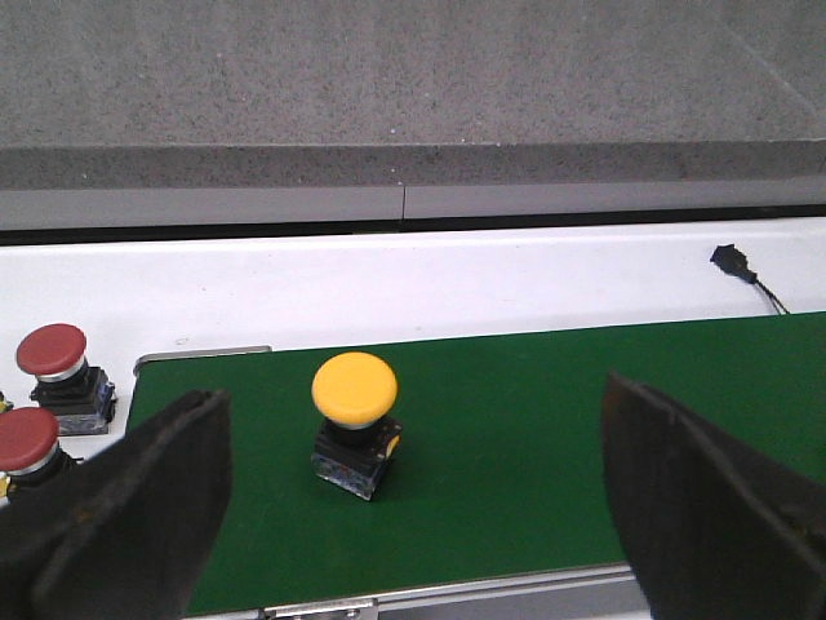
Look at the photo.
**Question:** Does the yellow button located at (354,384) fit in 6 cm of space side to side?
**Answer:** yes

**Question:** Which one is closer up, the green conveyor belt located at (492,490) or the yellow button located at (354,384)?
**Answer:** yellow button

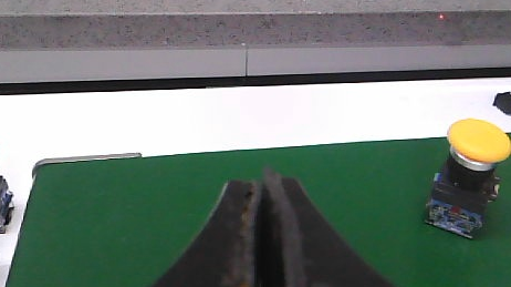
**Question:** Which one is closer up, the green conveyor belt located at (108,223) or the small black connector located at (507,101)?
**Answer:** green conveyor belt

